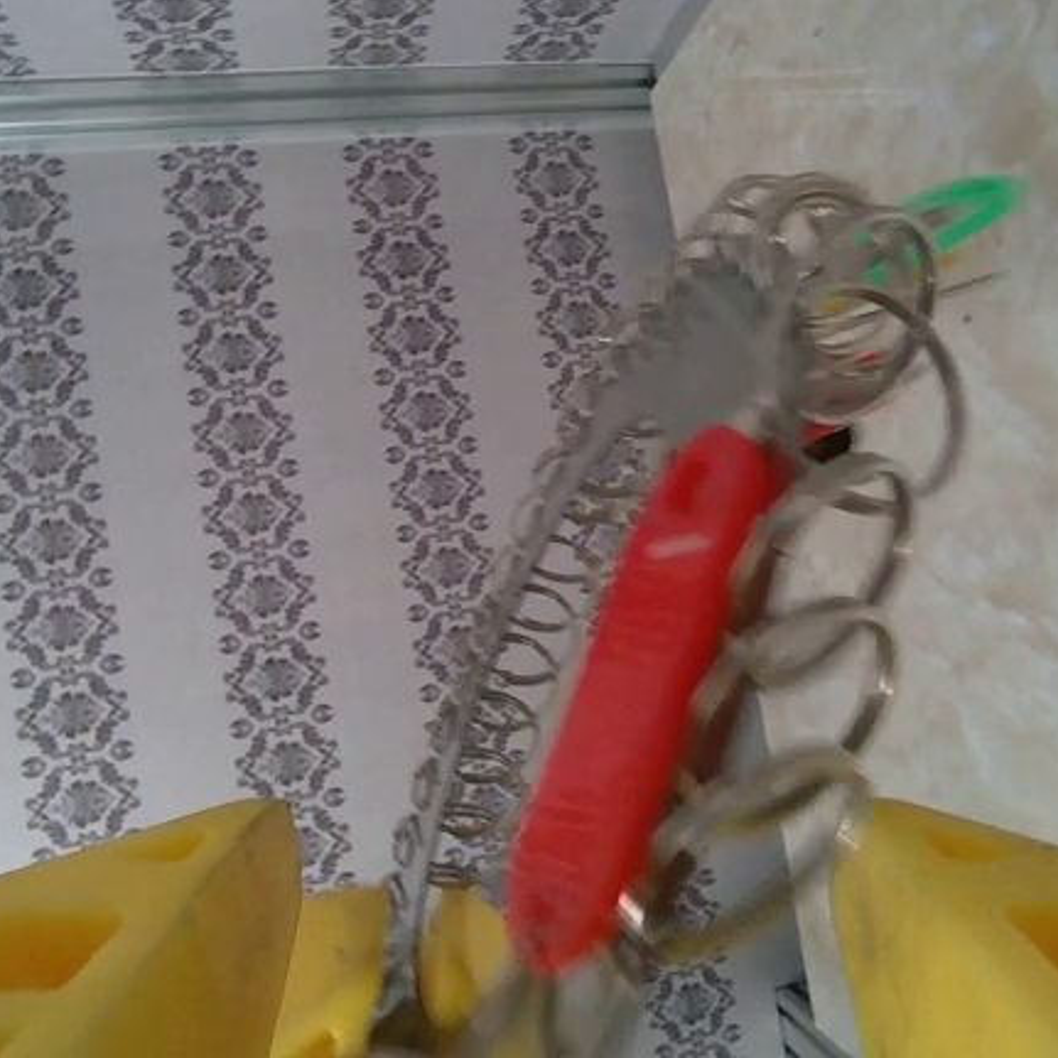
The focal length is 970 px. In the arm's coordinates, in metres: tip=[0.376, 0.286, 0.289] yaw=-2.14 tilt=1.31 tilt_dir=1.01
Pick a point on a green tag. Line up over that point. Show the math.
Green tag: pixel (965, 207)
Going straight down, the gripper lands: right of the image
Gap right in the image ≈ -0.299 m
Gap up in the image ≈ -0.005 m
Image right, in the arm's axes = (cos(yaw), sin(yaw)) = (cos(-2.14), sin(-2.14)) = (-0.539, -0.842)
Image up, in the arm's axes = (-sin(yaw), cos(yaw)) = (0.842, -0.539)
Move = gap right × image right + gap up × image up = -0.299 × (-0.539, -0.842) + (-0.005) × (0.842, -0.539) = (0.157, 0.254) m
New position = tip + move = (0.376, 0.286) + (0.157, 0.254) = (0.533, 0.540) m
Distance to move = √(0.157² + 0.254²) = 0.299 m
Lined up to begin with (within 0.02 m)? 0.299 ≥ 0.02, so no
